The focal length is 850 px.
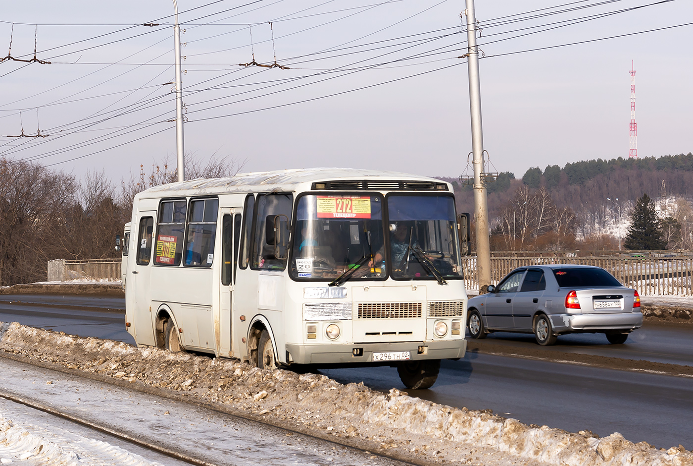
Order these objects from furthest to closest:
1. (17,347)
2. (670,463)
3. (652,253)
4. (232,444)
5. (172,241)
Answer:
(652,253)
(17,347)
(172,241)
(232,444)
(670,463)

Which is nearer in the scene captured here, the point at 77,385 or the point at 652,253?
the point at 77,385

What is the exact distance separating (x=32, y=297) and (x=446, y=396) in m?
35.0

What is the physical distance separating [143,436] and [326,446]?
1.75 metres

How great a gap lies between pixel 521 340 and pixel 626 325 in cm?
245

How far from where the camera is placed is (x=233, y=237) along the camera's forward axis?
11.5m

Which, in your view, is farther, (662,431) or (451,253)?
(451,253)

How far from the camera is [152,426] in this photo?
8.24 metres

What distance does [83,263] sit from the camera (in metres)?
56.4

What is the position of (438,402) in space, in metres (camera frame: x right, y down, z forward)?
(1.06, 1.96, 9.81)

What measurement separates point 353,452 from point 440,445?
75cm

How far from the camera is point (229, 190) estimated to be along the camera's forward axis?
1171 centimetres

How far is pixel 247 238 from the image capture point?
36.5ft

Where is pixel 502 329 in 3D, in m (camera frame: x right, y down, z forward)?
(3.20, 1.98, 17.39)

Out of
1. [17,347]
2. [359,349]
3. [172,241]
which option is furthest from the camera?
[17,347]

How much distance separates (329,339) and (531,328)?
7.68 metres

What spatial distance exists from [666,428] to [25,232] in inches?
2551

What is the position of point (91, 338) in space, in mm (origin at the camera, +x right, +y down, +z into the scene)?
(-4623, 1915, 15352)

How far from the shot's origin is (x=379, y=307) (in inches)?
395

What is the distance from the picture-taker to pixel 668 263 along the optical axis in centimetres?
2581

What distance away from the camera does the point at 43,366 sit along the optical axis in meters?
14.0

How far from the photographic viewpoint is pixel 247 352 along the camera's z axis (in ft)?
36.1

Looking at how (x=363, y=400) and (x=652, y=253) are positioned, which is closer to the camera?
(x=363, y=400)
